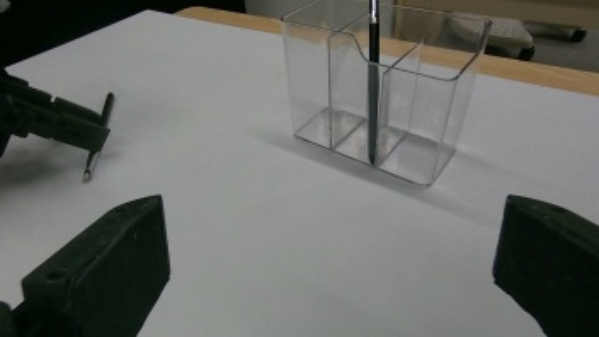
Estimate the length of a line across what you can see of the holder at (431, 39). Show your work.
Actual size: about 11.5 cm
Edges: (364, 162), (389, 6)
Size in the image = sqrt((389 - 364)^2 + (162 - 6)^2) = 158 px
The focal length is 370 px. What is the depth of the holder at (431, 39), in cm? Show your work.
Distance = focal length * actual size / size in the image = 370 * 11.5 / 158 = 26.9 cm
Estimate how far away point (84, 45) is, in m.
0.530
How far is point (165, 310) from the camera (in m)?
0.211
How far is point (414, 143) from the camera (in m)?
0.249
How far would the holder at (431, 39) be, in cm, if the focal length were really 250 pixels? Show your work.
Distance = focal length * actual size / size in the image = 250 * 11.5 / 158 = 18.2 cm
